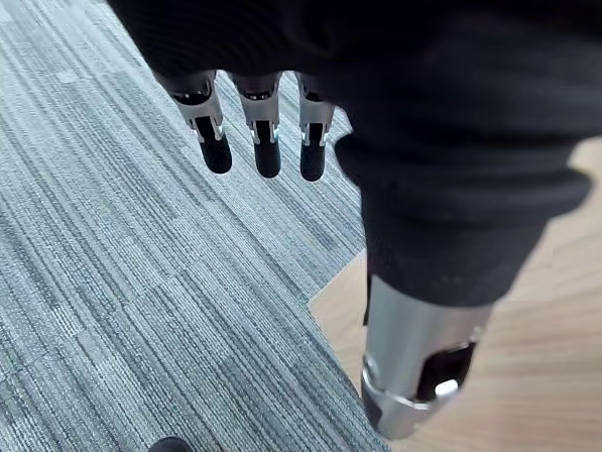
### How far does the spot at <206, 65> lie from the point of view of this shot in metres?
0.064

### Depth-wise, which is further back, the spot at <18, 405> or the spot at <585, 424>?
spot at <18, 405>

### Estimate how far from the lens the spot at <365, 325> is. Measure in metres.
0.356

